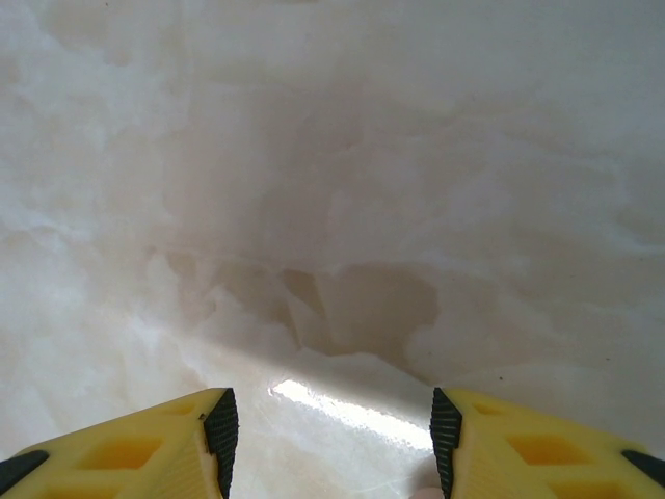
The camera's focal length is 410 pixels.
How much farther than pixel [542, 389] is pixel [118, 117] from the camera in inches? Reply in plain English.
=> Pixel [118, 117] sits 1.0 in further back.
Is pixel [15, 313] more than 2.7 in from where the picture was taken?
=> Yep
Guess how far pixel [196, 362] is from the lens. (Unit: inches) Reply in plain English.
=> Depth: 4.7 in.
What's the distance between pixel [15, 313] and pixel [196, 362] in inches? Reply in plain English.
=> 2.9 in
